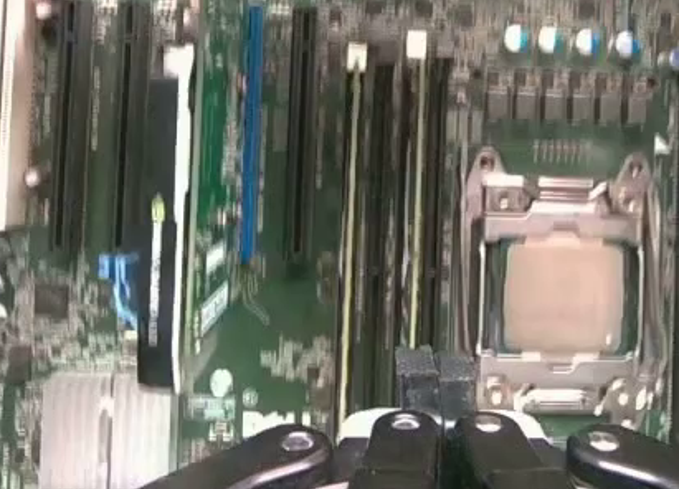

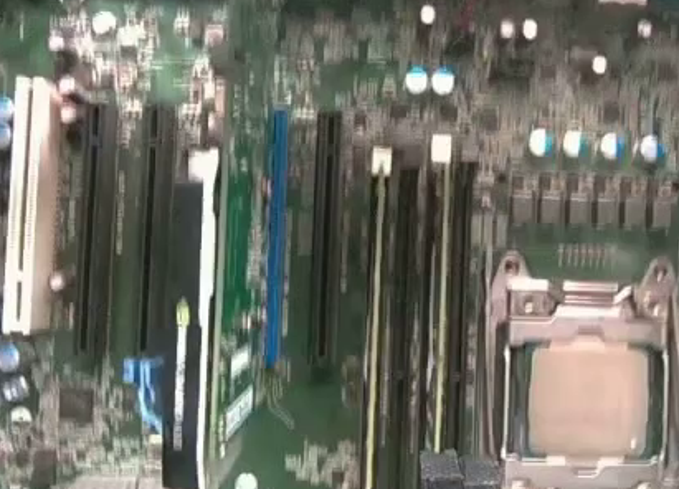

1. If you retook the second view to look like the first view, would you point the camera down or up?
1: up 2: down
2
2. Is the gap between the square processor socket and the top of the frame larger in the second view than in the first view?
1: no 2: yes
2
